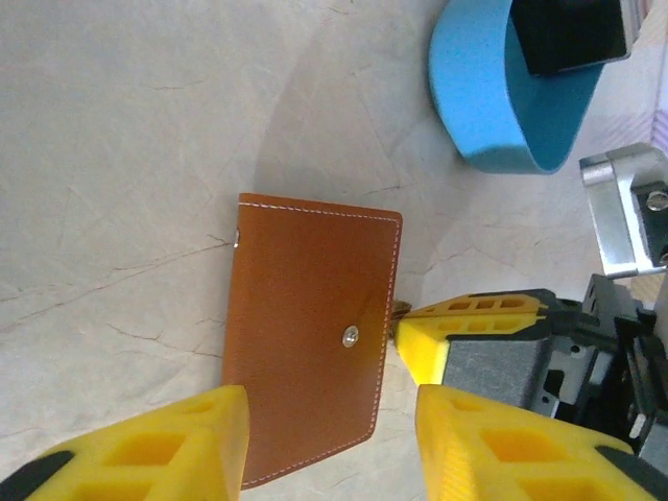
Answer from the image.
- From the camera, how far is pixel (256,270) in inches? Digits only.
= 5.4
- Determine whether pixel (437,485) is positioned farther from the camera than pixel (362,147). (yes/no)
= no
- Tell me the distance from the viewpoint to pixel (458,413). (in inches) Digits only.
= 2.9
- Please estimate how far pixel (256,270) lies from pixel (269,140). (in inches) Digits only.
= 2.0
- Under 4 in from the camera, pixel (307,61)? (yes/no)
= no
